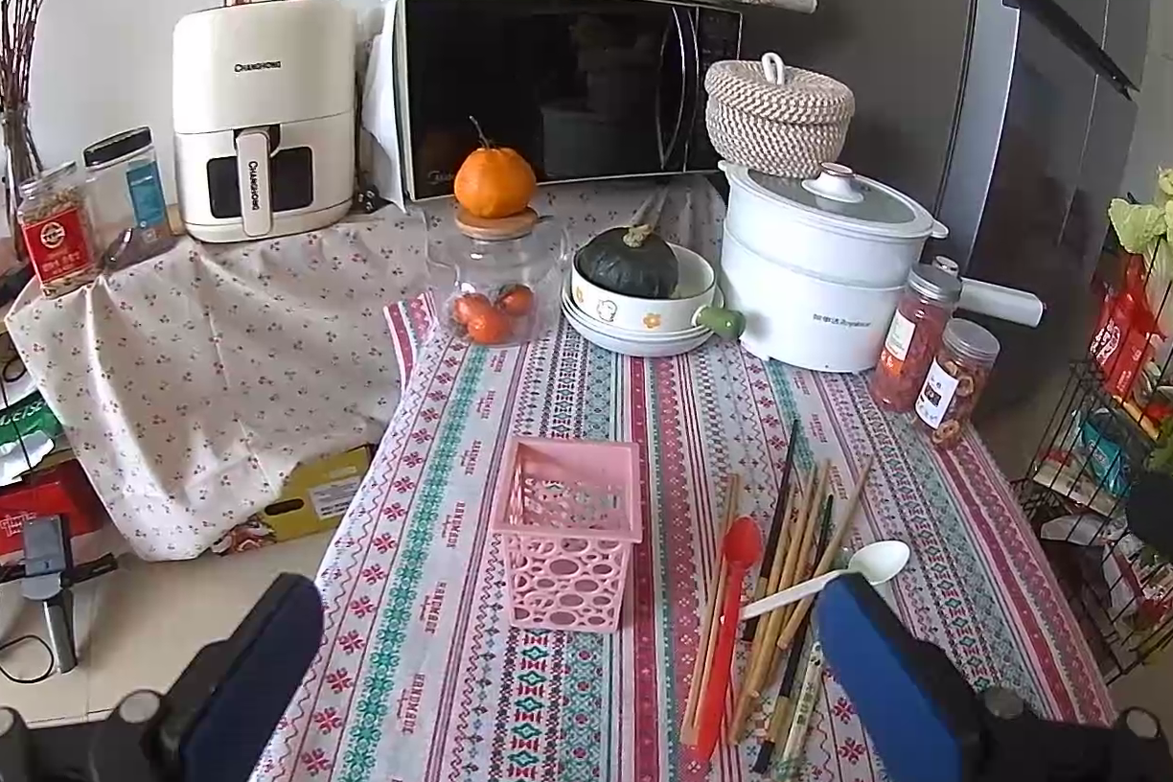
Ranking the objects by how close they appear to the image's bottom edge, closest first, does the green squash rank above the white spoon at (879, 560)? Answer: no
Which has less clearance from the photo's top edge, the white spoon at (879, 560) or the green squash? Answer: the green squash
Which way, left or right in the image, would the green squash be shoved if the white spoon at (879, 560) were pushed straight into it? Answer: left
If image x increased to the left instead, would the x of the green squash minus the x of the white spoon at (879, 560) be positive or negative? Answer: positive
